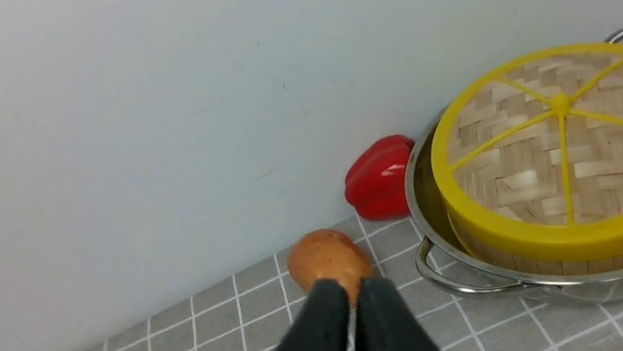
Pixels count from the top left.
Please determine how far apart pixel (136, 65) and pixel (169, 164) are.
Options: 0.099 meters | 0.180 meters | 0.054 meters | 0.030 meters

0.099 meters

What distance is pixel (174, 279) from the camera at?
Options: 0.306 meters | 0.656 meters

0.656 meters

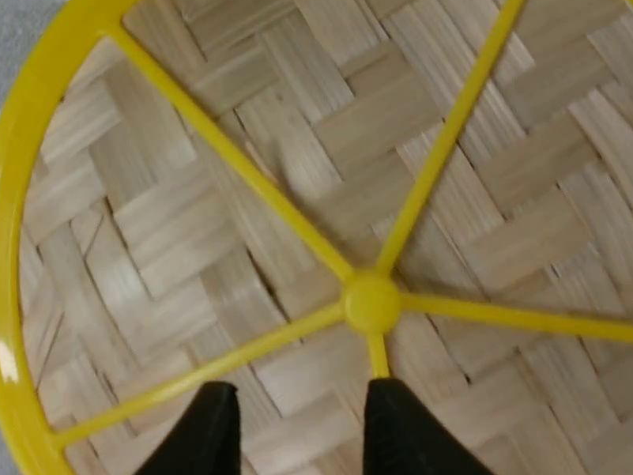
Please determine how far apart pixel (389, 455) and pixel (12, 416) are.
Options: 0.270 meters | 0.145 meters | 0.042 meters | 0.077 meters

0.145 meters

What distance is pixel (144, 341) from the camera at?
Options: 0.090 meters | 0.192 meters

0.192 meters

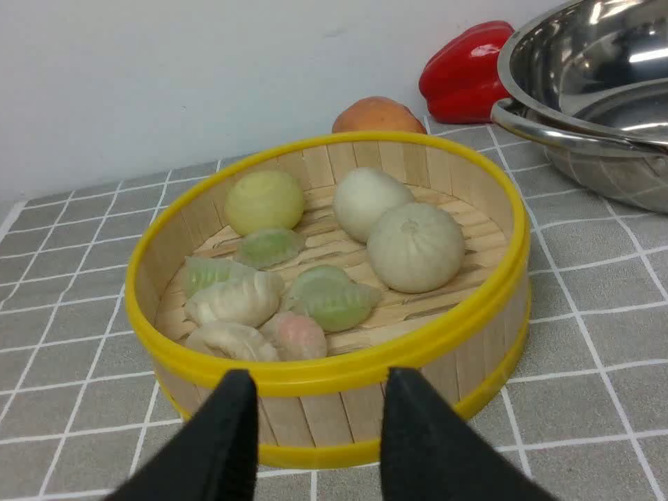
Please determine how far apart pixel (630, 270) and pixel (592, 67) are.
Options: 0.215 meters | 0.363 meters | 0.127 meters

0.215 meters

What distance is pixel (181, 22) from the camera at?
Options: 0.508 meters | 0.832 meters

0.508 meters

